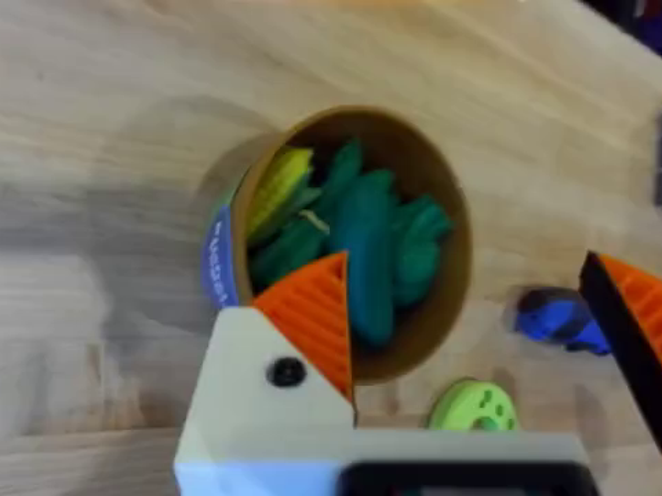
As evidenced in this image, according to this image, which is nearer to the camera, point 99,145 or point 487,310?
point 99,145

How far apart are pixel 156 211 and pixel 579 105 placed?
1.421ft

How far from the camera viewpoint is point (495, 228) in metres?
0.436

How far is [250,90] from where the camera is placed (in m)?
0.320

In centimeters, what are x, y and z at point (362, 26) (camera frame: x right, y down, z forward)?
(2.3, -16.1, 36.6)

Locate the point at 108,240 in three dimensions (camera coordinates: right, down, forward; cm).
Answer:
(-12.0, -0.4, 27.6)

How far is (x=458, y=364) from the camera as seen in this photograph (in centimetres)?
40.7

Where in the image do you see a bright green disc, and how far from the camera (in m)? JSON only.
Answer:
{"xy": [475, 405], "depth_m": 0.388}

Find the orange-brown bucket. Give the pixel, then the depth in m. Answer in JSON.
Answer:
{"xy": [448, 317], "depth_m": 0.276}

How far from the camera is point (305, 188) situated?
25.1 cm

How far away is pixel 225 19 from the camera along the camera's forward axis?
0.313 m

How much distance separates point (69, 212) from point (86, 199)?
0.011 m

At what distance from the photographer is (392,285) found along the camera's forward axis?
0.274 metres

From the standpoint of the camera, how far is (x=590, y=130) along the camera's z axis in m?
0.515

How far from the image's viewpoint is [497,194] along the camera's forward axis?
43.8 cm

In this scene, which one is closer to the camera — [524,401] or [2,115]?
[2,115]

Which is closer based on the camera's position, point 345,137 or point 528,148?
point 345,137

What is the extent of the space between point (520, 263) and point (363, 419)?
207 millimetres

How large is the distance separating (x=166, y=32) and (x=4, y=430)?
22.7 cm

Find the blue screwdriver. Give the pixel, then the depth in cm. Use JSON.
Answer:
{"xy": [559, 320], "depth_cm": 42.4}
